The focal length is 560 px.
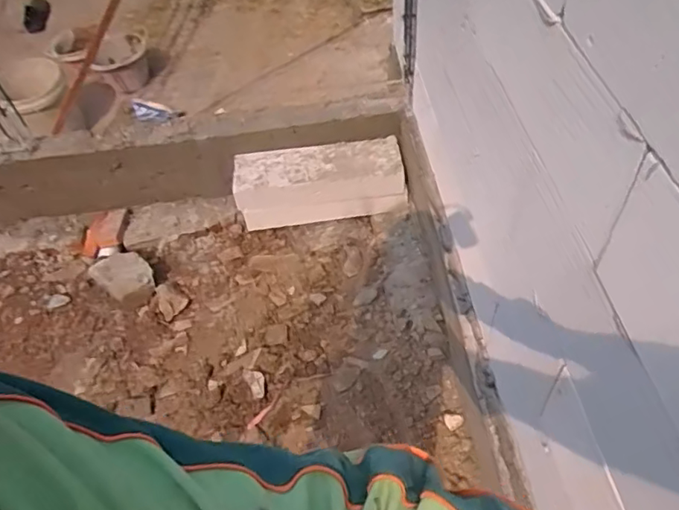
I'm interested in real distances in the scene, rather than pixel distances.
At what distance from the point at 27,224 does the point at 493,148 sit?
1.512 meters

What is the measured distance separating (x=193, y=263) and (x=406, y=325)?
726 mm

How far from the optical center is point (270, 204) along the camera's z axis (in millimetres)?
1789

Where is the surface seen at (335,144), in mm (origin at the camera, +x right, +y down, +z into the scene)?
(-13, -376, 1886)

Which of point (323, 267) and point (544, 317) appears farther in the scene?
point (323, 267)

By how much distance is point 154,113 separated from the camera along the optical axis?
2112 millimetres

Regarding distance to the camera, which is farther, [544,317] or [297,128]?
[297,128]

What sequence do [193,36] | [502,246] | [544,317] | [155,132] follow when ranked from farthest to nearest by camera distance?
[193,36], [155,132], [502,246], [544,317]

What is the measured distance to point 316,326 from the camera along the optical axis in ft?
5.458

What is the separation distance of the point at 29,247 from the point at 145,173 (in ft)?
1.462

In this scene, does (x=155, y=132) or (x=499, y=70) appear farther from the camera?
(x=155, y=132)

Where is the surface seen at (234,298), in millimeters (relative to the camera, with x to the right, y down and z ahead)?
(-331, 137, 1770)

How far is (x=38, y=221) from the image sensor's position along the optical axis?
1.825 m

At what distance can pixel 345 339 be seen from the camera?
5.313ft

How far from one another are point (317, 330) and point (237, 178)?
0.523 m

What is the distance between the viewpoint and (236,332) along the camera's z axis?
1682 mm

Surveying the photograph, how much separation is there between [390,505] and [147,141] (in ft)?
5.313

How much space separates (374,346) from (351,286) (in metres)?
0.275

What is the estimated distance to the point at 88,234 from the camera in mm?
1843

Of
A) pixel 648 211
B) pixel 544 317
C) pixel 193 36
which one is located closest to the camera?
pixel 648 211

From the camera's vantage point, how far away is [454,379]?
1537 millimetres

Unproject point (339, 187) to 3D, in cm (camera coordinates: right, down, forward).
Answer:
(0.0, -22.0, 179.8)

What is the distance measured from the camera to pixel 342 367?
1560 mm
